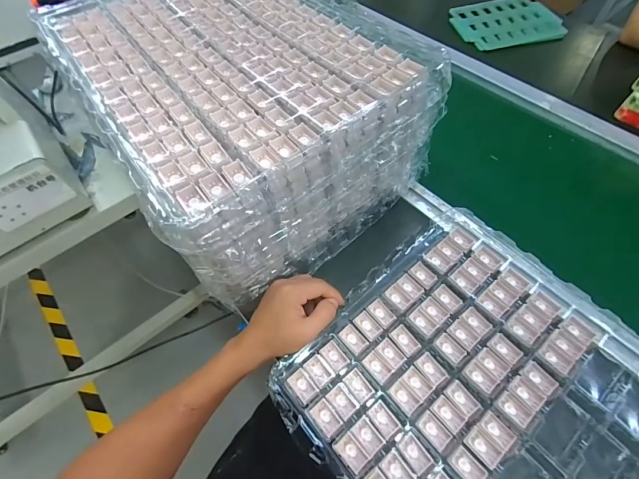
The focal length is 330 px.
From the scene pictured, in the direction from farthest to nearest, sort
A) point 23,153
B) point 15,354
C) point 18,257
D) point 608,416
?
point 15,354 > point 18,257 > point 23,153 > point 608,416

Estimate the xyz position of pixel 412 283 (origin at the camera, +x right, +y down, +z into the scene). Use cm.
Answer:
(12.4, 5.8, 44.2)

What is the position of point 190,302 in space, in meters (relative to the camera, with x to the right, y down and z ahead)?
(-0.434, 0.211, 1.127)

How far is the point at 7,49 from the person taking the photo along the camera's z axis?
2.072 feet

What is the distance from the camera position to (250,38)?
45.5cm

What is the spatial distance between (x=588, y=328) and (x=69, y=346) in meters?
1.460

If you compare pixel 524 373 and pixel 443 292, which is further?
pixel 443 292

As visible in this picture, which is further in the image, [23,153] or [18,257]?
[18,257]

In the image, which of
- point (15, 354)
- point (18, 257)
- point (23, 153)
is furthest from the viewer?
point (15, 354)

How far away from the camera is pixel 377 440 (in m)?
0.358

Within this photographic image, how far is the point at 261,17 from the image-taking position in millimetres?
475

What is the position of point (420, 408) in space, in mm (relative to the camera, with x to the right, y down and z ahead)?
(112, 186, 367)

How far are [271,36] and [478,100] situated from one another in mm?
454

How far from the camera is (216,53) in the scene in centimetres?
43.3

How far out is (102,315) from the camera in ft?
3.865

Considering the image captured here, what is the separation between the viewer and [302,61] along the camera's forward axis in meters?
0.409

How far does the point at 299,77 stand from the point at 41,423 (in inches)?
50.75

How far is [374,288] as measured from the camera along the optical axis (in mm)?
421

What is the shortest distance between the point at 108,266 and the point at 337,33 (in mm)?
1114

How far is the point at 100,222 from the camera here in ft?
2.136

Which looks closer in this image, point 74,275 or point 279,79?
point 279,79

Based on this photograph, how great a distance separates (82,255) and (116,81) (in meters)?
0.976

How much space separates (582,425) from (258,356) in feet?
1.182
